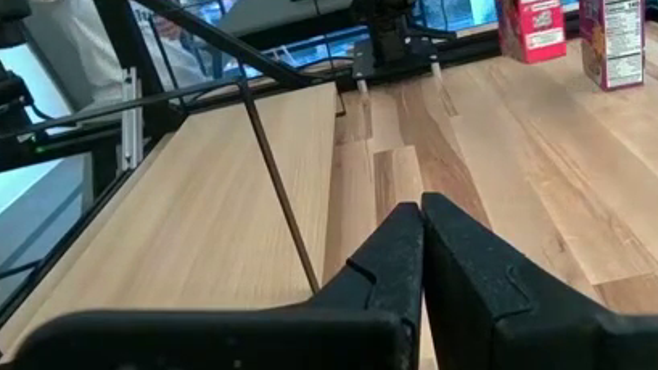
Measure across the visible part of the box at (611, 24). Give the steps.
Real span ≈ 7.1 cm
Opposite edges: (579, 26), (642, 24)
Apparent span = √((642 - 579)² + (26 - 24)²) = 63 px
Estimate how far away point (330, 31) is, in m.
1.12
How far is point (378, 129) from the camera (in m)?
0.61
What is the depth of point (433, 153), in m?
0.53
